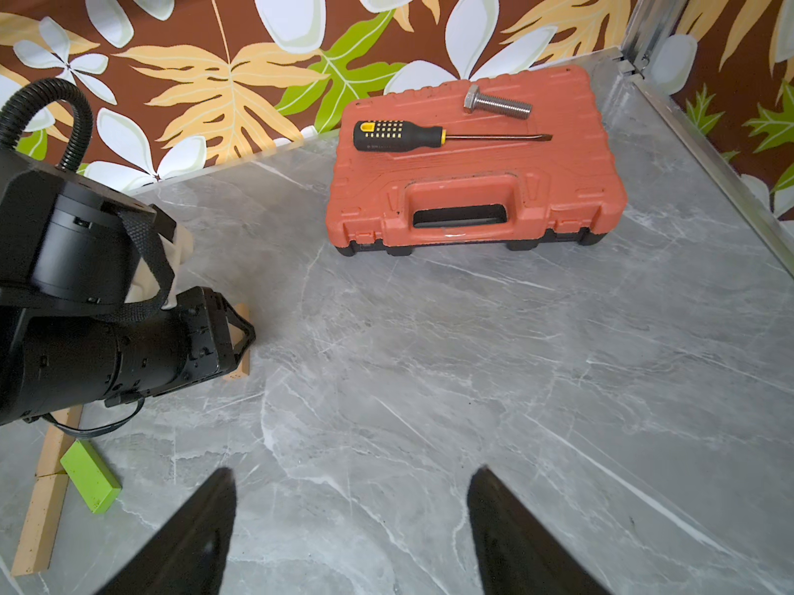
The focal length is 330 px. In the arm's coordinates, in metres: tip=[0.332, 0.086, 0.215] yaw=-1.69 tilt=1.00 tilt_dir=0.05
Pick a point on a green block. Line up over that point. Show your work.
Green block: pixel (98, 486)
Where the gripper would land: (414, 496)
Offset right in the picture ≈ -0.298 m
Offset up in the picture ≈ 0.005 m
Picture right, in the arm's axes = (cos(yaw), sin(yaw)) = (cos(-1.69), sin(-1.69)) = (-0.119, -0.993)
Picture up, in the arm's axes = (-sin(yaw), cos(yaw)) = (0.993, -0.119)
Move = offset right × picture right + offset up × picture up = -0.298 × (-0.119, -0.993) + 0.005 × (0.993, -0.119) = (0.040, 0.295) m
New position = tip + move = (0.332, 0.086) + (0.040, 0.295) = (0.372, 0.381) m
Length of the move = √(0.040² + 0.295²) = 0.298 m
Lined up before the move (within 0.02 m)? 0.298 ≥ 0.02, so no
